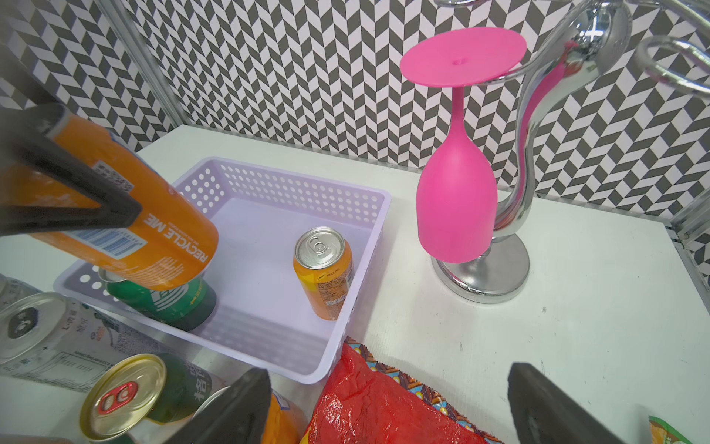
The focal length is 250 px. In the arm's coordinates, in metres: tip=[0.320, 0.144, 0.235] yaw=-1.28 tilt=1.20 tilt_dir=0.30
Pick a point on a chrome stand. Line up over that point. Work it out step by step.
Chrome stand: pixel (486, 279)
Spot straight below the gripper: (374, 431)
Gap right in the image ≈ 0.157 m
Gap up in the image ≈ 0.163 m
Image right, in the arm's axes = (cos(yaw), sin(yaw)) = (cos(-1.28), sin(-1.28)) = (0.287, -0.958)
Image up, in the arm's axes = (-sin(yaw), cos(yaw)) = (0.958, 0.287)
Move = gap right * image right + gap up * image up = 0.157 * (0.287, -0.958) + 0.163 * (0.958, 0.287) = (0.201, -0.104) m
Goal = tip + move = (0.320, 0.144) + (0.201, -0.104) = (0.521, 0.040) m
Distance to move = sqrt(0.201^2 + (-0.104)^2) = 0.226 m
Already lined up (within 0.02 m)? 0.226 >= 0.02, so no
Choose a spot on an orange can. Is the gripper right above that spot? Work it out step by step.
Orange can: pixel (324, 253)
Spot straight below the gripper: (374, 431)
Gap right in the image ≈ -0.056 m
Gap up in the image ≈ 0.138 m
Image right, in the arm's axes = (cos(yaw), sin(yaw)) = (cos(-1.28), sin(-1.28)) = (0.287, -0.958)
Image up, in the arm's axes = (-sin(yaw), cos(yaw)) = (0.958, 0.287)
Move = gap right * image right + gap up * image up = -0.056 * (0.287, -0.958) + 0.138 * (0.958, 0.287) = (0.116, 0.093) m
Goal = tip + move = (0.320, 0.144) + (0.116, 0.093) = (0.436, 0.237) m
Distance to move = sqrt(0.116^2 + 0.093^2) = 0.149 m
Lined up (within 0.02 m)? 0.149 >= 0.02, so no
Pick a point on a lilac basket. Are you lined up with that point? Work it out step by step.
Lilac basket: pixel (262, 205)
Spot straight below the gripper: (374, 431)
Gap right in the image ≈ -0.203 m
Gap up in the image ≈ 0.305 m
Image right, in the arm's axes = (cos(yaw), sin(yaw)) = (cos(-1.28), sin(-1.28)) = (0.287, -0.958)
Image up, in the arm's axes = (-sin(yaw), cos(yaw)) = (0.958, 0.287)
Move = gap right * image right + gap up * image up = -0.203 * (0.287, -0.958) + 0.305 * (0.958, 0.287) = (0.234, 0.282) m
Goal = tip + move = (0.320, 0.144) + (0.234, 0.282) = (0.554, 0.426) m
Distance to move = sqrt(0.234^2 + 0.282^2) = 0.366 m
Lined up (within 0.02 m)? 0.366 >= 0.02, so no
